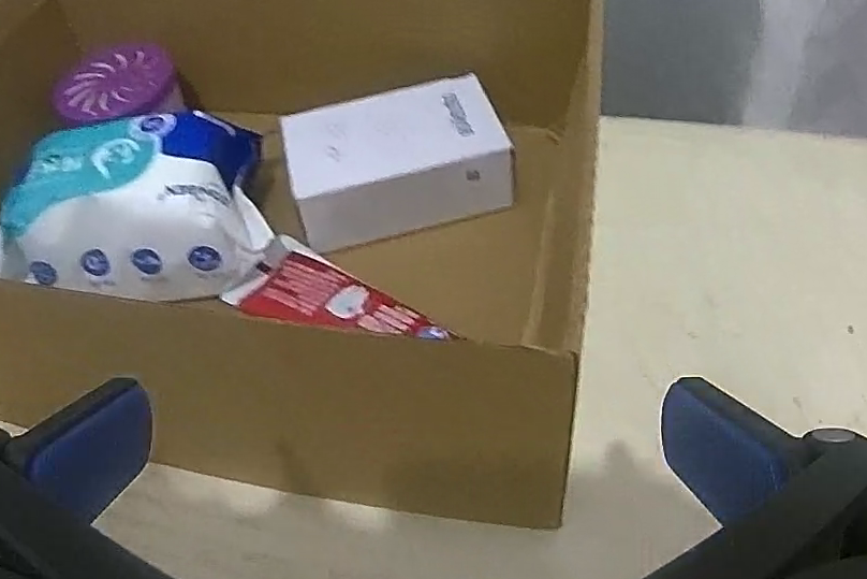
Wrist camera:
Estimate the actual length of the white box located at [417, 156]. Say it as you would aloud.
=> ten centimetres
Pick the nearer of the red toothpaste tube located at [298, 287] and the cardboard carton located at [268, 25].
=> the red toothpaste tube
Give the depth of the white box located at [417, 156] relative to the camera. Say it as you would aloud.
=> thirty-four centimetres
